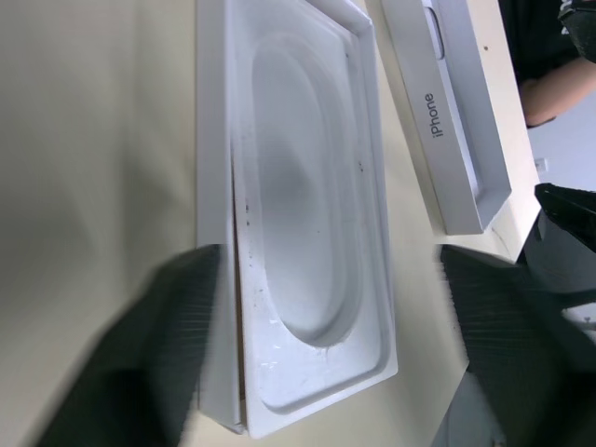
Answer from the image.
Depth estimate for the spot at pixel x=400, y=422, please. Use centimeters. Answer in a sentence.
From the look of it, the spot at pixel x=400, y=422 is 19.1 centimetres from the camera.
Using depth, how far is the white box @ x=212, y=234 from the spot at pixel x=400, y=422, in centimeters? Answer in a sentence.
The white box @ x=212, y=234 and the spot at pixel x=400, y=422 are 15.2 centimetres apart.
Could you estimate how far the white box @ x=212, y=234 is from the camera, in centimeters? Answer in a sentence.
The depth of the white box @ x=212, y=234 is 11.1 centimetres.
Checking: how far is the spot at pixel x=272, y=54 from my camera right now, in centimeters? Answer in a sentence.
Relative to the camera, the spot at pixel x=272, y=54 sits at a depth of 14.3 centimetres.
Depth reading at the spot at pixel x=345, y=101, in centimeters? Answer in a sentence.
From the lens, the spot at pixel x=345, y=101 is about 17.0 centimetres away.
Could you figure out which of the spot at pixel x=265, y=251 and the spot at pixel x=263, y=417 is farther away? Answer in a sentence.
In terms of distance to the camera, between the spot at pixel x=265, y=251 and the spot at pixel x=263, y=417 the larger belongs to the spot at pixel x=265, y=251.
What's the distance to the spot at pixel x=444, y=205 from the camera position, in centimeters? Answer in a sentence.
From the look of it, the spot at pixel x=444, y=205 is 28.9 centimetres from the camera.
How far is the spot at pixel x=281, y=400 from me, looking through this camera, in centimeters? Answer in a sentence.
From where the picture was taken, the spot at pixel x=281, y=400 is about 11.2 centimetres away.
